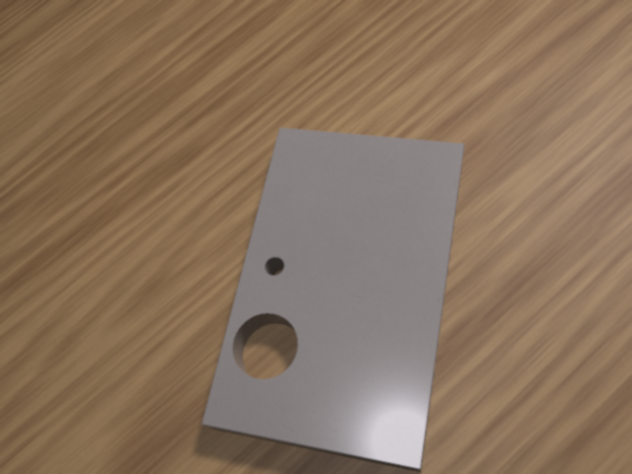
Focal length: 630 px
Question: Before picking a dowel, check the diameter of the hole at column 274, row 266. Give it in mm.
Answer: ~11 millimeters

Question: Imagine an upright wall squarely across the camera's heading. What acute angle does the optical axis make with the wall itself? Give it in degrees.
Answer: ~25 deg

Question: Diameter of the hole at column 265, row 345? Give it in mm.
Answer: ~36 millimeters

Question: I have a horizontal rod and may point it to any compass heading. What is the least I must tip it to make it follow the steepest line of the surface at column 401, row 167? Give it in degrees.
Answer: ~0 deg

